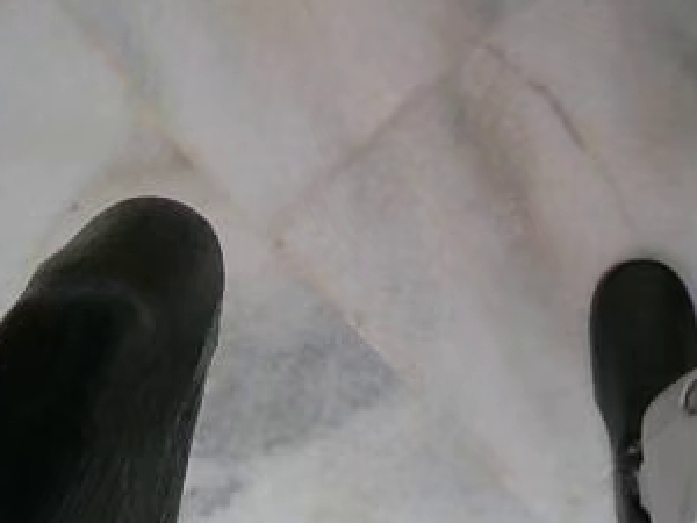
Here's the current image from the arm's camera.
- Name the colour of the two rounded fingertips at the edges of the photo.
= Black
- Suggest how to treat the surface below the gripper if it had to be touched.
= Approach slowly and make only light contact, since the surface looks hard and could scuff the fingertips.
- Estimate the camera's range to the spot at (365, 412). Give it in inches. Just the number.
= 24.6
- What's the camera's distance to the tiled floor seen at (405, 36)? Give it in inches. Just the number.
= 23.9
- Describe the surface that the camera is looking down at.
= It is a smooth, marble-like tiled floor with diagonal joints and faint veins.
